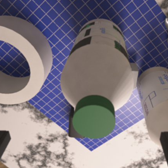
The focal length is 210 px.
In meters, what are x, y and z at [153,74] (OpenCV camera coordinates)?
(0.100, -0.014, 0.287)

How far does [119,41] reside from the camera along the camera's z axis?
21.9 cm

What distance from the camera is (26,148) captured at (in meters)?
0.416

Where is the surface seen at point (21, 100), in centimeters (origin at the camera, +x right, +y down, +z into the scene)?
(-8.5, 2.2, 29.9)

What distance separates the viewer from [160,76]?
27.9 cm

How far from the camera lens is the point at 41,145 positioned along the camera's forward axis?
409 mm

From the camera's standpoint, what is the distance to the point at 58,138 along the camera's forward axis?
0.396 m

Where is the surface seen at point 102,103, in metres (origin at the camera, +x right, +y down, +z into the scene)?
(0.012, 0.014, 0.140)

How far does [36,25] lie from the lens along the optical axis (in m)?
0.294

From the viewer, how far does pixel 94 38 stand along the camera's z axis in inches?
8.00

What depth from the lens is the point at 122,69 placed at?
173mm

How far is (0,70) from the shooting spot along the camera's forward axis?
13.18 inches
